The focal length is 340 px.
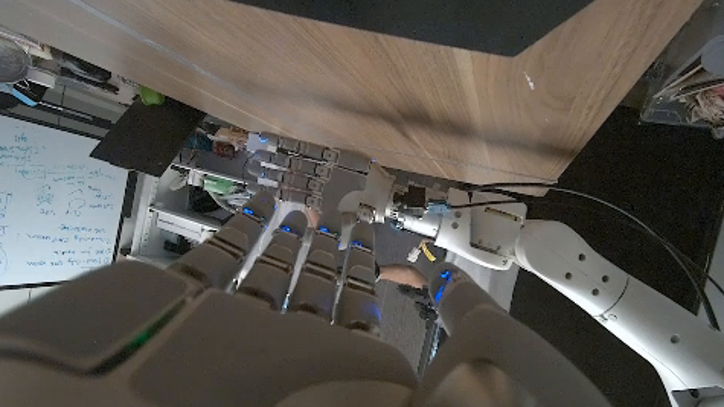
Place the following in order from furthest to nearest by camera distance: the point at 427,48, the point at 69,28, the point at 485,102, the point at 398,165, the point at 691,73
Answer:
the point at 691,73
the point at 398,165
the point at 69,28
the point at 485,102
the point at 427,48

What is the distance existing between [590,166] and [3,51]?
71.34 inches

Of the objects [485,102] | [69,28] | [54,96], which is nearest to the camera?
[485,102]

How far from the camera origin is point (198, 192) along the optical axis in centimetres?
231.5

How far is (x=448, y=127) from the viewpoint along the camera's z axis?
42.6cm

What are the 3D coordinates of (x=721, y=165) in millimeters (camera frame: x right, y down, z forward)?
(1399, -135, 1274)

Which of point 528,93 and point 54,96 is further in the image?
point 54,96

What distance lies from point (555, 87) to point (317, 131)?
1.583 feet

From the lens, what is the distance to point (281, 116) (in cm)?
61.6

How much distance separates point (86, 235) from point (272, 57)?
2124mm

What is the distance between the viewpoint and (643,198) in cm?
135.1

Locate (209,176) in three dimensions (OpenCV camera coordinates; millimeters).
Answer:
(-919, -147, 2104)

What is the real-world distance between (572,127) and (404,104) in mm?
169

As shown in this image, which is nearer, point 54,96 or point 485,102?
point 485,102

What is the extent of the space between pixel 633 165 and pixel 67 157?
2661mm

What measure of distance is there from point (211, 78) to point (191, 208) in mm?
2081

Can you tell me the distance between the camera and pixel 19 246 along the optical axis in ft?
5.491

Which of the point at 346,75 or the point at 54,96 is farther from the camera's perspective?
the point at 54,96

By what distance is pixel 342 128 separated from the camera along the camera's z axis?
590 millimetres

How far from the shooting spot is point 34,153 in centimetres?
169.0

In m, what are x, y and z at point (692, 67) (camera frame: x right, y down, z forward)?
(0.973, -0.366, 0.987)

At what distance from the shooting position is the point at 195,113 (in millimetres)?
818

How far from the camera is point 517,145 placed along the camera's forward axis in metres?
0.430
